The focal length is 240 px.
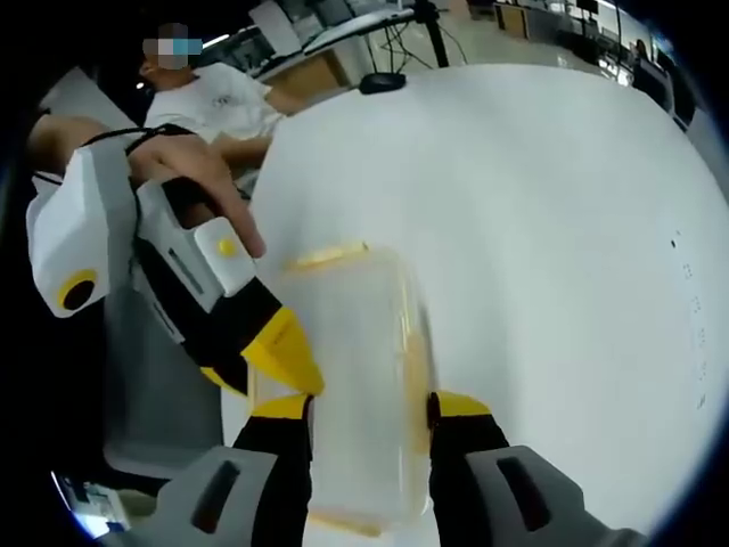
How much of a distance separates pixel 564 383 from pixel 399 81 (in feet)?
1.69

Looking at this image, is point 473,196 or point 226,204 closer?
point 226,204

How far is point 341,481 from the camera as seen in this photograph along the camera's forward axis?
0.15 meters

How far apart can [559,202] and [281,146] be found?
46.1cm

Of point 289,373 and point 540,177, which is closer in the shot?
point 289,373

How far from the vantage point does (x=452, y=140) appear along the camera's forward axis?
0.835ft

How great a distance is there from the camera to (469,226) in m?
0.21

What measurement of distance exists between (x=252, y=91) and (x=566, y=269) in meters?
0.95

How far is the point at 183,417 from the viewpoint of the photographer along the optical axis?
0.20 metres

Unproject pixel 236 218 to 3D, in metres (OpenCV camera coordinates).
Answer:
(-0.071, -0.034, 0.114)

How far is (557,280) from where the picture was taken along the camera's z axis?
16.0cm

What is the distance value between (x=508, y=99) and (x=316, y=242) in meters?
0.38

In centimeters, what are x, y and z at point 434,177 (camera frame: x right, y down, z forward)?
(7.3, -11.4, 24.1)

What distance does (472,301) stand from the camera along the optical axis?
18.3cm

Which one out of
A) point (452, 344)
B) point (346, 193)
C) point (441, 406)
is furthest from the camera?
point (346, 193)

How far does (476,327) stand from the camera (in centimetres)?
17.4

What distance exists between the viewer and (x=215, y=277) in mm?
83

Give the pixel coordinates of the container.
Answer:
[354, 388]
